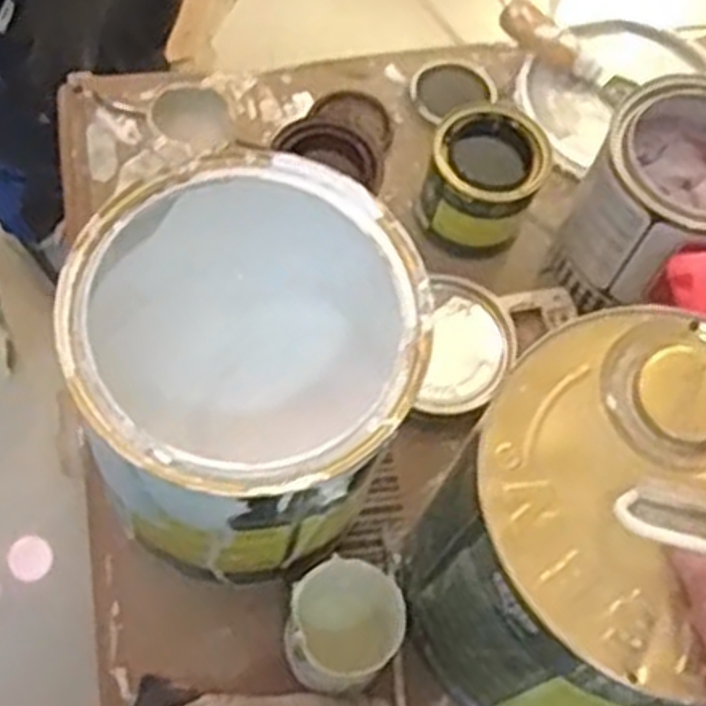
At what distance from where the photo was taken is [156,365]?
61.0 cm

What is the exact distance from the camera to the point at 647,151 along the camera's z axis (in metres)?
0.67

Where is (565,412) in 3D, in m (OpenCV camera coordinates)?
(0.090, 0.025, 0.477)

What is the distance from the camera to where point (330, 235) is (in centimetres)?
59.4

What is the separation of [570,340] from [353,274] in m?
0.15

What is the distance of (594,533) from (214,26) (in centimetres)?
166.2

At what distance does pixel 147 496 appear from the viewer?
1.590 feet

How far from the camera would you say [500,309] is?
2.314ft

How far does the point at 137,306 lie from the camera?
603mm

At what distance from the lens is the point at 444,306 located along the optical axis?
69.7 centimetres

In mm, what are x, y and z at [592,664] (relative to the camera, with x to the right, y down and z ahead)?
(90, 119, 432)

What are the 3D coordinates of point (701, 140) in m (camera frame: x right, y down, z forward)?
(0.211, -0.131, 0.676)

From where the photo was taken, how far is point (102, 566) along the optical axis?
2.030ft

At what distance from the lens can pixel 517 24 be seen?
2.554 ft
